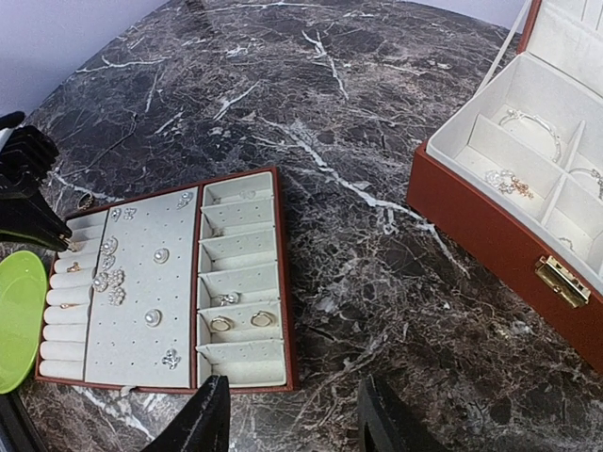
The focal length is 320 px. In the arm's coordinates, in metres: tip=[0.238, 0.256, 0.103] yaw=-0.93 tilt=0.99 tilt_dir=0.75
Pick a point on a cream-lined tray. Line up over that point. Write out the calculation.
Cream-lined tray: at (168, 298)
Where the gripper would land: (320, 394)
Offset right in the picture ≈ -0.095 m
Offset up in the picture ≈ 0.056 m
Picture right, in the arm's axes = (cos(yaw), sin(yaw)) = (cos(-0.93), sin(-0.93)) = (0.598, -0.802)
Picture up, in the arm's axes = (-sin(yaw), cos(yaw)) = (0.802, 0.598)
Move = offset right · picture right + offset up · picture up = -0.095 · (0.598, -0.802) + 0.056 · (0.802, 0.598) = (-0.012, 0.110) m
Target = tip + move = (0.238, 0.256) + (-0.012, 0.110) = (0.226, 0.366) m
Distance to move = √((-0.012)² + 0.110²) = 0.111 m
Already lined up (within 0.02 m)? 0.111 ≥ 0.02, so no
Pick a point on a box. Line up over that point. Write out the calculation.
Box: at (530, 129)
Where the gripper would land: (320, 394)
Offset right in the picture ≈ 0.208 m
Offset up in the picture ≈ 0.192 m
Picture right, in the arm's axes = (cos(yaw), sin(yaw)) = (cos(-0.93), sin(-0.93)) = (0.598, -0.802)
Picture up, in the arm's axes = (-sin(yaw), cos(yaw)) = (0.802, 0.598)
Move = offset right · picture right + offset up · picture up = 0.208 · (0.598, -0.802) + 0.192 · (0.802, 0.598) = (0.278, -0.052) m
Target = tip + move = (0.238, 0.256) + (0.278, -0.052) = (0.516, 0.204) m
Distance to move = √(0.278² + (-0.052)²) = 0.283 m
Already lined up (within 0.02 m)? 0.283 ≥ 0.02, so no
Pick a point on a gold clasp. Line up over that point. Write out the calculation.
Gold clasp: at (551, 272)
Where the gripper would land: (320, 394)
Offset right in the picture ≈ 0.132 m
Offset up in the picture ≈ 0.044 m
Picture right, in the arm's axes = (cos(yaw), sin(yaw)) = (cos(-0.93), sin(-0.93)) = (0.598, -0.802)
Picture up, in the arm's axes = (-sin(yaw), cos(yaw)) = (0.802, 0.598)
Move = offset right · picture right + offset up · picture up = 0.132 · (0.598, -0.802) + 0.044 · (0.802, 0.598) = (0.114, -0.080) m
Target = tip + move = (0.238, 0.256) + (0.114, -0.080) = (0.352, 0.176) m
Distance to move = √(0.114² + (-0.080)²) = 0.139 m
Already lined up (within 0.02 m)? 0.139 ≥ 0.02, so no
